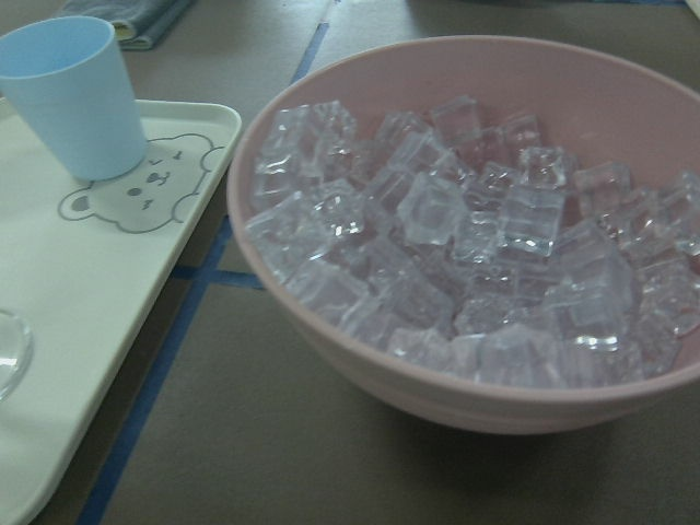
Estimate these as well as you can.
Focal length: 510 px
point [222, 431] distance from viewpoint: 23 centimetres
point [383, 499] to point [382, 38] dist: 40 centimetres
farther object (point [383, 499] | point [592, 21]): Point [592, 21]
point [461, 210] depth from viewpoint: 23 centimetres
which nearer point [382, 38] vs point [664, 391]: Point [664, 391]
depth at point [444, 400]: 15 centimetres
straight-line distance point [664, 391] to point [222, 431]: 17 centimetres
